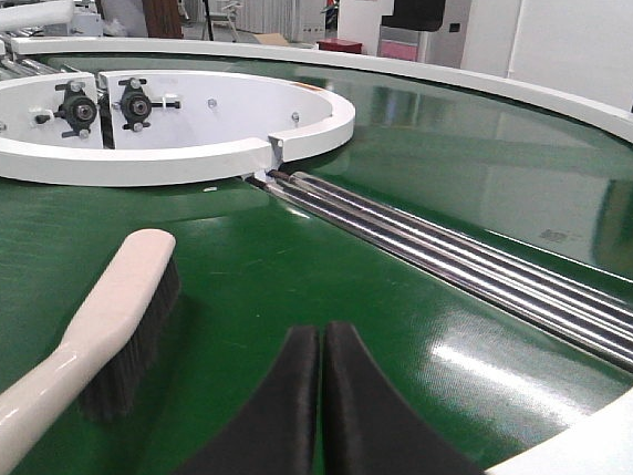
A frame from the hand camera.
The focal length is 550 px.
**how far away is the surface at x=87, y=58 from the camera in this shot
A) 1.496 m B) 2.877 m**
A)

**Estimate the true distance between the surface at x=87, y=58 and the surface at x=198, y=76.
A) 0.526 m B) 2.032 m C) 0.825 m D) 1.295 m**
A)

**How much depth separates the surface at x=78, y=409 from the surface at x=198, y=76?
A) 0.830 m B) 0.562 m C) 1.224 m D) 0.381 m**
A)

**Tell me the distance between the camera and the surface at x=55, y=302.
A) 0.201 m B) 0.095 m C) 0.427 m**
C)

**delta depth the surface at x=159, y=23 vs the surface at x=148, y=204?
A) 0.767 m B) 4.879 m C) 2.633 m D) 1.421 m**
D)

